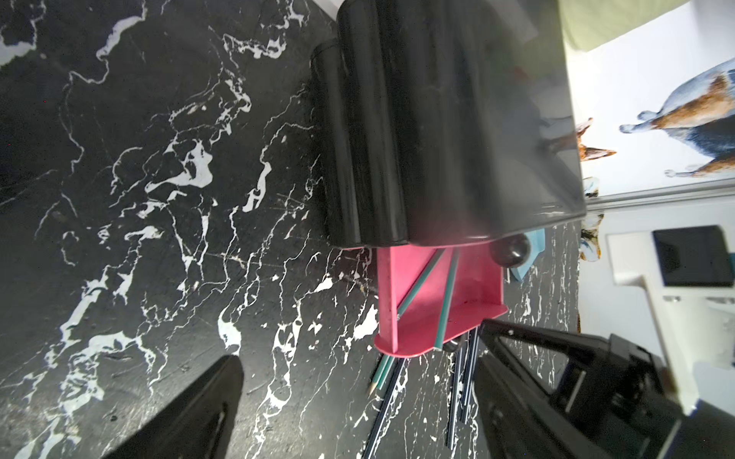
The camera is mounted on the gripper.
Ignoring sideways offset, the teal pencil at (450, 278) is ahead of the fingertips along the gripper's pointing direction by 15.5 cm.
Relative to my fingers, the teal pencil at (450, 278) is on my right.
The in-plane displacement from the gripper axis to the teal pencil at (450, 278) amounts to 9.6 cm to the right and 8.1 cm down.
